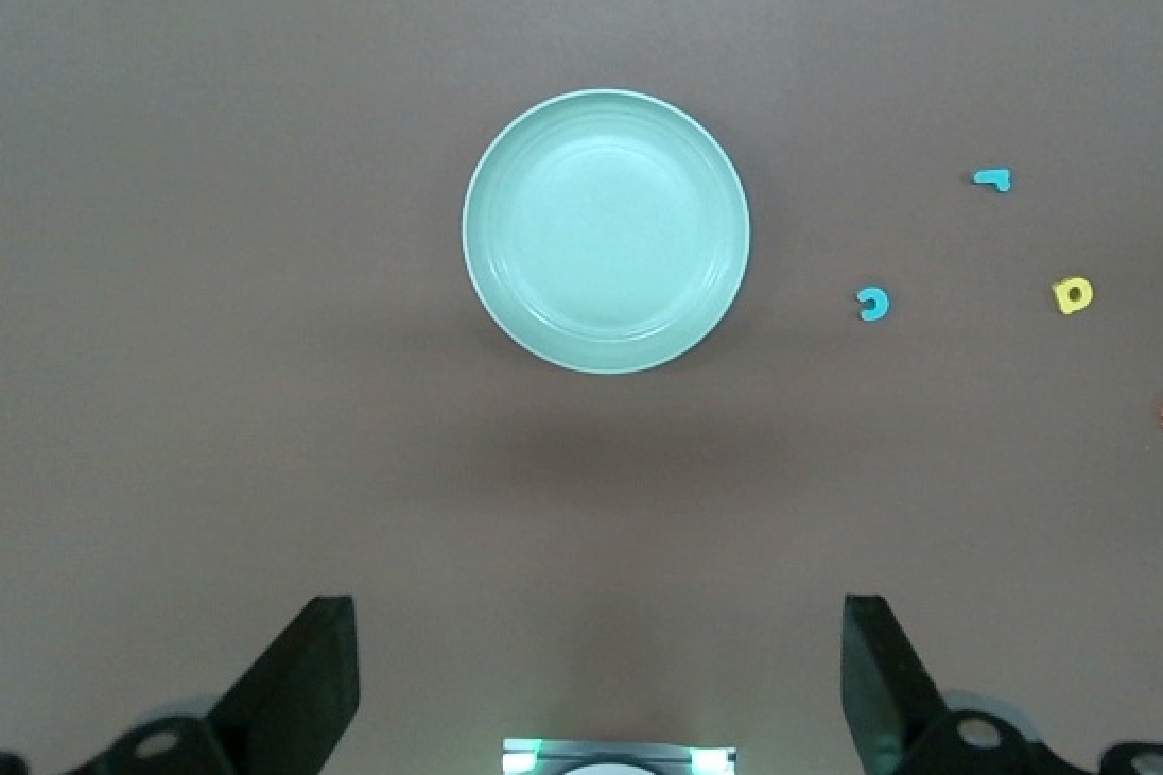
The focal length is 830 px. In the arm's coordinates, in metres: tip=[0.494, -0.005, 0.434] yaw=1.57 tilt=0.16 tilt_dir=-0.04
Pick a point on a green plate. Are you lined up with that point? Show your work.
Green plate: pixel (608, 224)
Spot straight below the gripper: (642, 239)
Error right in the picture ≈ -0.024 m
Error up in the picture ≈ 0.012 m
Picture right, in the arm's axes = (cos(yaw), sin(yaw)) = (cos(1.57), sin(1.57)) = (0.001, 1.000)
Picture up, in the arm's axes = (-sin(yaw), cos(yaw)) = (-1.000, 0.001)
Move = error right × picture right + error up × picture up = -0.024 × (0.001, 1.000) + 0.012 × (-1.000, 0.001) = (-0.012, -0.024) m
New position = tip + move = (0.494, -0.005) + (-0.012, -0.024) = (0.482, -0.029) m
Distance to move = √((-0.012)² + (-0.024)²) = 0.027 m
Lined up (within 0.02 m)? 0.027 ≥ 0.02, so no
